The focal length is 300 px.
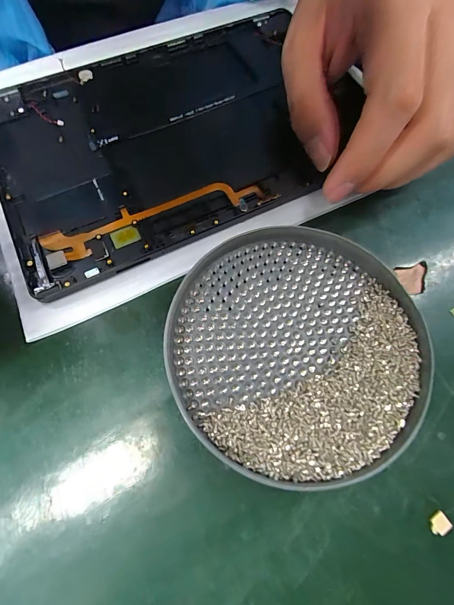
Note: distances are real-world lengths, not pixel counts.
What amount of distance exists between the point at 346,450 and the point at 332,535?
0.035 metres

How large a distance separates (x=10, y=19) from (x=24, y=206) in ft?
0.430

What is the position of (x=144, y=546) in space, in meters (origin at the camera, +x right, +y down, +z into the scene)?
(-0.033, 0.097, 0.121)

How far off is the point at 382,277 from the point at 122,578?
0.168 m

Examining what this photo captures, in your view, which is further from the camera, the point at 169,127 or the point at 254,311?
the point at 169,127

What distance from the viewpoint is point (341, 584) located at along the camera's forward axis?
0.117 meters

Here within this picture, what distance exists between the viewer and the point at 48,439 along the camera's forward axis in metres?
0.134

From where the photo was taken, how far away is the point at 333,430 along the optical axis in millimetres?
125

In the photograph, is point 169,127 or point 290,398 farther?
point 169,127

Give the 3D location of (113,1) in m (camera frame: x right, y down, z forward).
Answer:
(-0.102, -0.271, 0.274)

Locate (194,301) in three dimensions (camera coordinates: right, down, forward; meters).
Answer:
(-0.016, -0.001, 0.149)

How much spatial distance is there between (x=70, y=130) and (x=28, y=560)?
0.224m

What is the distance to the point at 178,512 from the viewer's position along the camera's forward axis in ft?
0.408

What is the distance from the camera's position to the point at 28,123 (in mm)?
195

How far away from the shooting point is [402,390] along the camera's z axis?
0.425 feet

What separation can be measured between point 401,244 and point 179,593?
0.627ft

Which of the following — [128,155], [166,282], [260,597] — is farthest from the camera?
[128,155]

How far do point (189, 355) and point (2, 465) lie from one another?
91mm

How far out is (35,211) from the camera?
0.570ft

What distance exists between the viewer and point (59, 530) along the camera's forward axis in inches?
4.81

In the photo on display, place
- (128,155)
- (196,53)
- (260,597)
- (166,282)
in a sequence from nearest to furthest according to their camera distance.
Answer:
(260,597)
(166,282)
(128,155)
(196,53)

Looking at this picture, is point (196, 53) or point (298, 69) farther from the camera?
point (196, 53)

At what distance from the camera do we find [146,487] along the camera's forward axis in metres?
0.127
